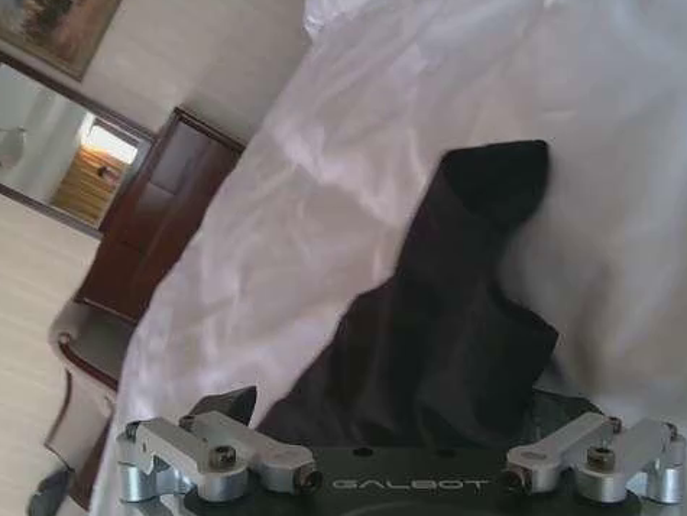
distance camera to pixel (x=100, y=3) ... 122.6 in
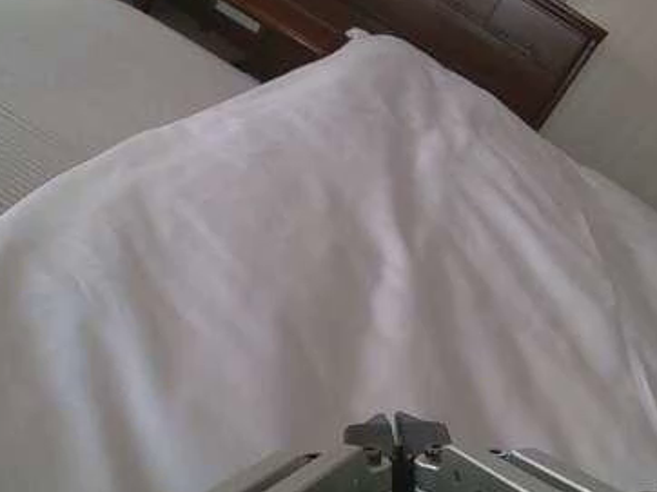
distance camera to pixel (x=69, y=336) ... 10.3 in
